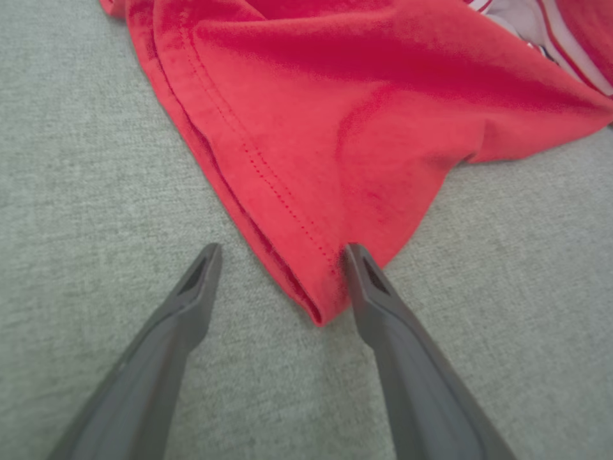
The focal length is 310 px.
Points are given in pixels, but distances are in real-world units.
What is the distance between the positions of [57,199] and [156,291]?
0.141 feet

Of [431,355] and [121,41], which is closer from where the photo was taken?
[431,355]

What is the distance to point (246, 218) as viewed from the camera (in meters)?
0.101

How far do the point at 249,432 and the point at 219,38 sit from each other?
0.143 m

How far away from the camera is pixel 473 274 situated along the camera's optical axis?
0.121m

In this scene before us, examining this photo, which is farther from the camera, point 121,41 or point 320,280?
point 121,41

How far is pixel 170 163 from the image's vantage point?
0.103 metres

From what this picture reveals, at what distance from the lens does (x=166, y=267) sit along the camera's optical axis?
0.088 meters

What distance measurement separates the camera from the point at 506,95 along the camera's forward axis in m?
0.164

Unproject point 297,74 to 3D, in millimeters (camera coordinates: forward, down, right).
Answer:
(136, -69, -4)

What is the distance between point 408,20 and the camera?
5.01 inches

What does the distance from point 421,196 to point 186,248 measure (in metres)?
0.086

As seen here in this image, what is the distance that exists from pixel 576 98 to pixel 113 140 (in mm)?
225

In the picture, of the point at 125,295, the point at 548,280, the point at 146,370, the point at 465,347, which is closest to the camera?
the point at 146,370

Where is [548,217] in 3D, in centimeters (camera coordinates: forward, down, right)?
(14.7, -0.6, 10.8)

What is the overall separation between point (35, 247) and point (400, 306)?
10.0cm

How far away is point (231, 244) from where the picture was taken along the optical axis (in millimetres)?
97

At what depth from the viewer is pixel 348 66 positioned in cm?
14.1

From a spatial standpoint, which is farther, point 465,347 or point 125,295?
point 465,347

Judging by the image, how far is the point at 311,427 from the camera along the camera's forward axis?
0.084 metres

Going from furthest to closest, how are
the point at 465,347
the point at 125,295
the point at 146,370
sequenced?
the point at 465,347
the point at 125,295
the point at 146,370

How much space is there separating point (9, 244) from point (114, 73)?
7.8cm

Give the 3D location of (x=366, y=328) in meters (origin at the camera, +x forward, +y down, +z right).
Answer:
(0.084, 0.026, 0.015)
